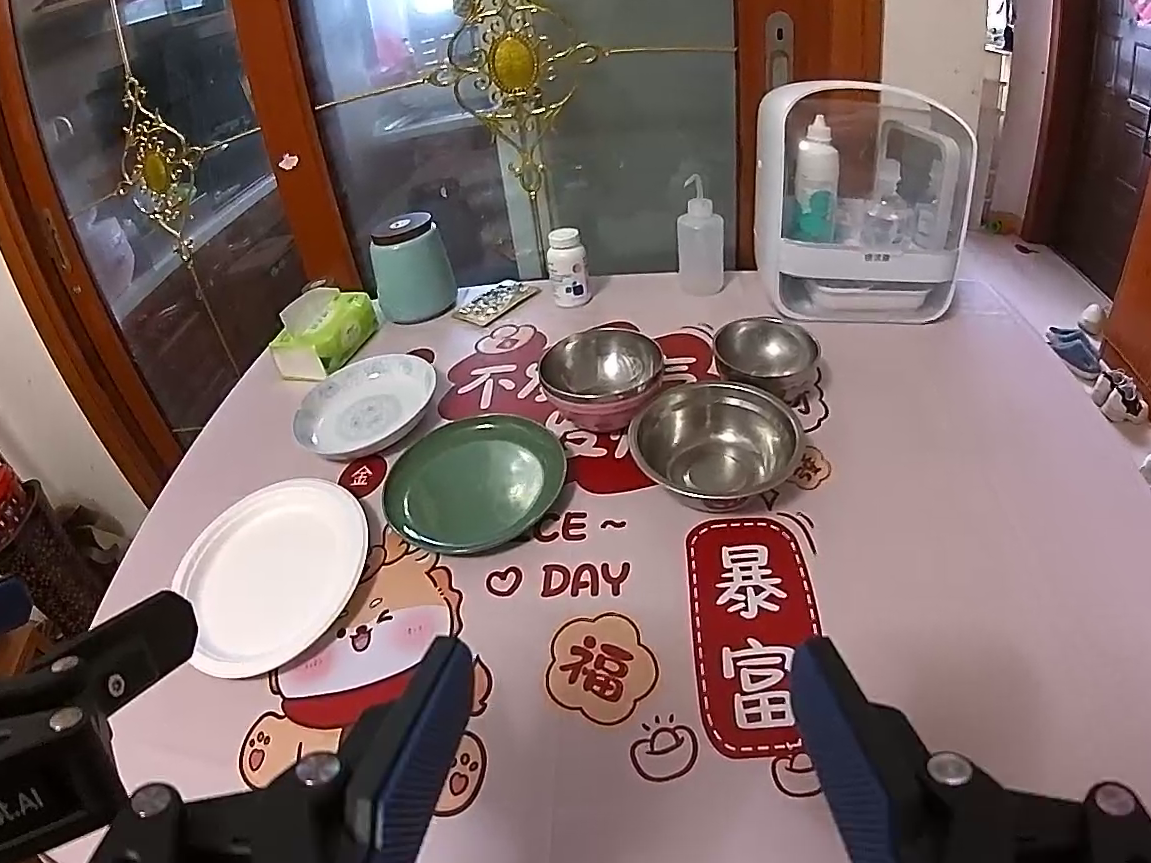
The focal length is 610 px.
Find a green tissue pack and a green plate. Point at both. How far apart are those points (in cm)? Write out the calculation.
Green tissue pack: pixel (326, 323), depth ≈ 71.7 cm
Green plate: pixel (476, 481), depth ≈ 56.1 cm
Offset in the image plane ≈ 33.3 cm
Depth offset = 71.7 − 56.1 = 15.6 cm
Distance = √(offset in the image plane² + depth offset²) = √(33.3² + 15.6²) = 36.8 cm
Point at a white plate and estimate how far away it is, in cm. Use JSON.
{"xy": [354, 414], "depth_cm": 65.6}
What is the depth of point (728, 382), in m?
0.566
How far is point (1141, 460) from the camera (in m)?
1.500
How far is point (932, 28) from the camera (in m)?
0.562
